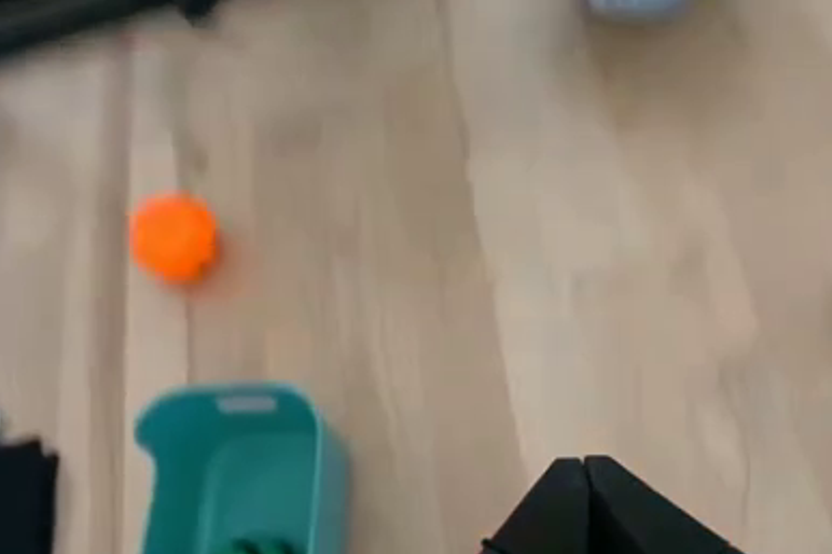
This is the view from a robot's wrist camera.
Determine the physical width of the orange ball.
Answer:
Around 0.048m.
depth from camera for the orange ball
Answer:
Around 0.415m.
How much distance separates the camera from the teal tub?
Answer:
Around 0.395m.
